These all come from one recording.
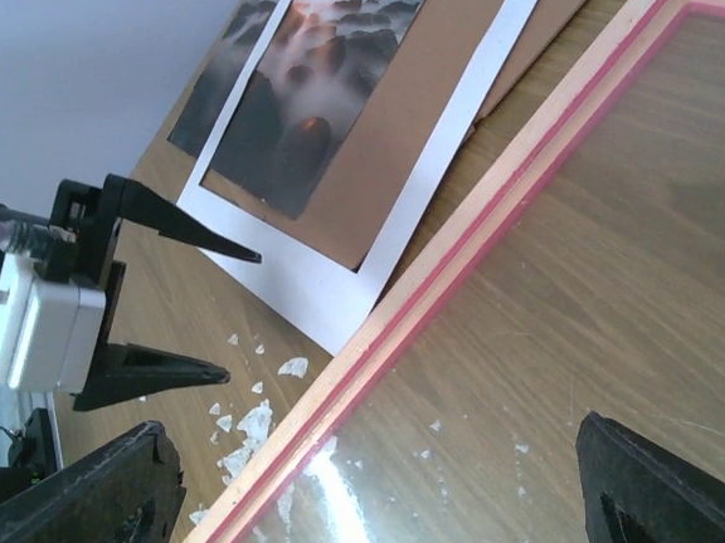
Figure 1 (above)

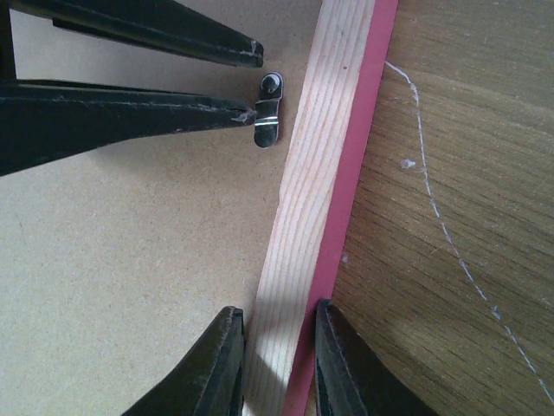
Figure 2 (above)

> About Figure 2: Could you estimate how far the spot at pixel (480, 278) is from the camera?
Around 0.083 m
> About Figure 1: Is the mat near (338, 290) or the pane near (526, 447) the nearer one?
The pane
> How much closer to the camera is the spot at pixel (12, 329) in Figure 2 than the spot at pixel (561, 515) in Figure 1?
0.028 m
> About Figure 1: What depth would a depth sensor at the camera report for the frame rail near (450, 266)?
Around 0.261 m
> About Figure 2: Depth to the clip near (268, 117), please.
Around 0.107 m
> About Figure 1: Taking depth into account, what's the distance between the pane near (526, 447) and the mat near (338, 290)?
Around 0.149 m
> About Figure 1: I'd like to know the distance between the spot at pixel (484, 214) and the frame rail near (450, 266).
Around 0.032 m
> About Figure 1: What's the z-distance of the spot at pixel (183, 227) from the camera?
Around 0.255 m
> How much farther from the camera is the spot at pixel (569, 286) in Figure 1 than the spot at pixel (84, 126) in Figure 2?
0.156 m
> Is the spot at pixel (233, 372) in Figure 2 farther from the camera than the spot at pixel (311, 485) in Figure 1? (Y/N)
N
